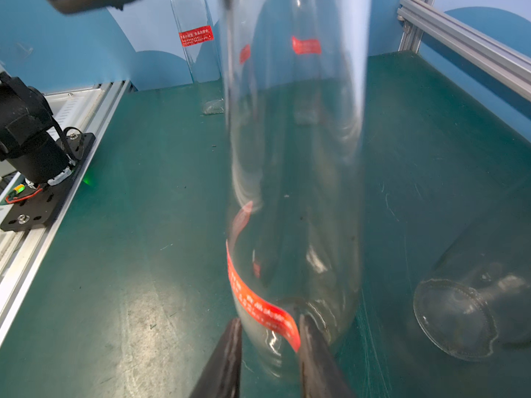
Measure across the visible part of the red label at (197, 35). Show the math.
Physical span ≈ 5.5 cm
Edge pixels: (180, 40), (212, 32)
Apparent span = sqrt((212 - 180)^2 + (40 - 32)^2) = 33 px
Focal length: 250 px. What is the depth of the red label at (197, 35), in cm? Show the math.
Distance = focal length * physical span / apparent span = 250 * 5.5 / 33 = 41.7 cm
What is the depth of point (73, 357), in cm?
25.3
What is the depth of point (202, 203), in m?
0.369
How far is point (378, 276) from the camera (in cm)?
28.2
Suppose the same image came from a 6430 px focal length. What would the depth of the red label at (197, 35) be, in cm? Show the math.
Distance = focal length * physical span / apparent span = 6430 * 5.5 / 33 = 1071.7 cm
